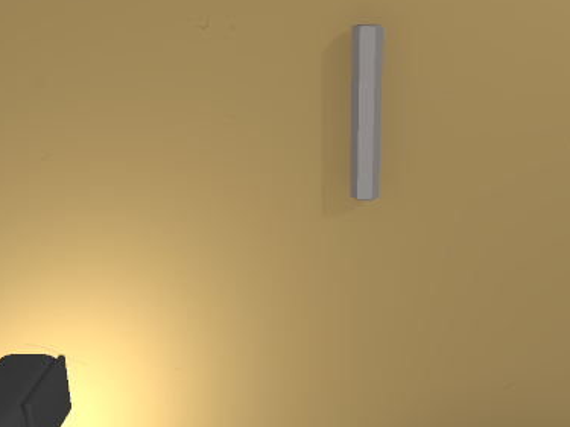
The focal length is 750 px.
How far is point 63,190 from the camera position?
259mm

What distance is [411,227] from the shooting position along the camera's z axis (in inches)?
9.90

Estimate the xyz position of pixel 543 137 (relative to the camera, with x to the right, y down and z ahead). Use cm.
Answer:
(8.4, -2.5, 23.8)

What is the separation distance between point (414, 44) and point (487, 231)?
2.66 inches

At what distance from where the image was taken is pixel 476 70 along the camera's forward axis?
0.768 feet

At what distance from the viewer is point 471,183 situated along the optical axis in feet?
0.80

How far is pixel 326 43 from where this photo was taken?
236 millimetres

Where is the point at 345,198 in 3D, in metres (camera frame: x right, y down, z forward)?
(0.020, -0.005, 0.251)

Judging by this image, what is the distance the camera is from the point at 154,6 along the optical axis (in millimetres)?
238

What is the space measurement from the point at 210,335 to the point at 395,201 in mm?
82

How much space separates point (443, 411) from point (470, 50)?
0.13m

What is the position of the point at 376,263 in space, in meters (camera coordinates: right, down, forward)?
(0.031, 0.017, 0.257)

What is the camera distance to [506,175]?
24.3 cm

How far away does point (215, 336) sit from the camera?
27.0 cm

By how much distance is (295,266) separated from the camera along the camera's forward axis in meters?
0.26
